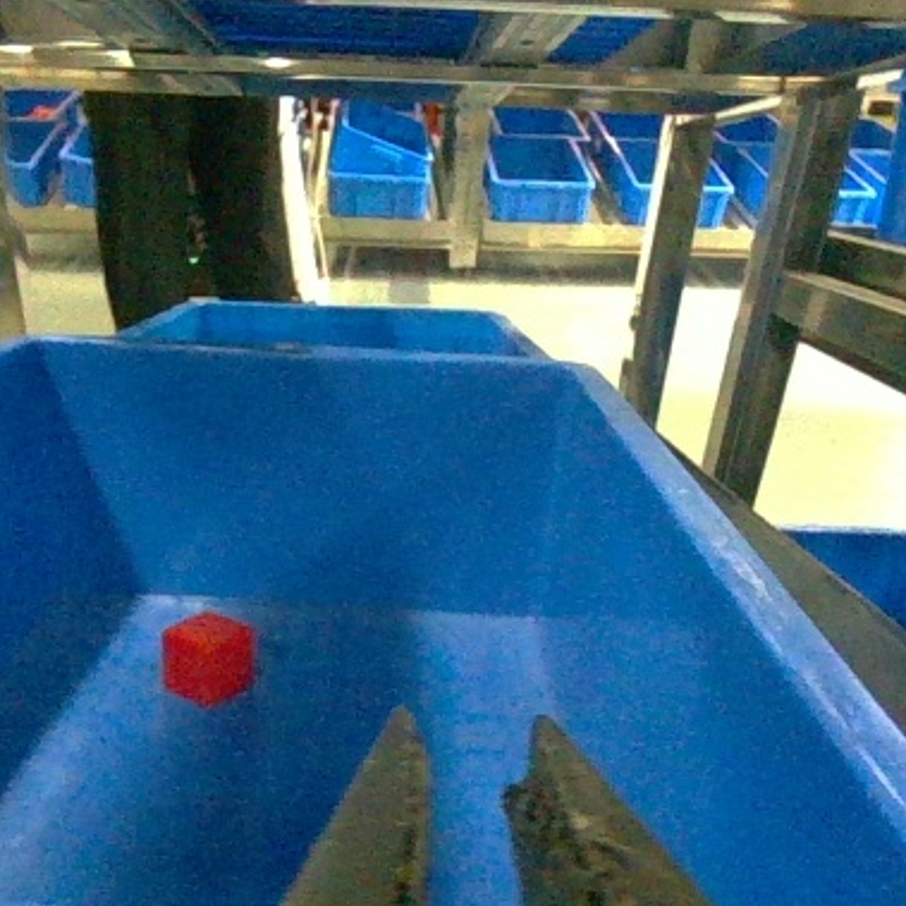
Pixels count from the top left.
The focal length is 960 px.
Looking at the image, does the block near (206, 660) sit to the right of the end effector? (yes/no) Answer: No
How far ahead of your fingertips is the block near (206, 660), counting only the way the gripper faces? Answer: 323 mm in the pointing direction.
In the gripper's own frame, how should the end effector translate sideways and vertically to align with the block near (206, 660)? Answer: Shift 112 mm left and 246 mm down.
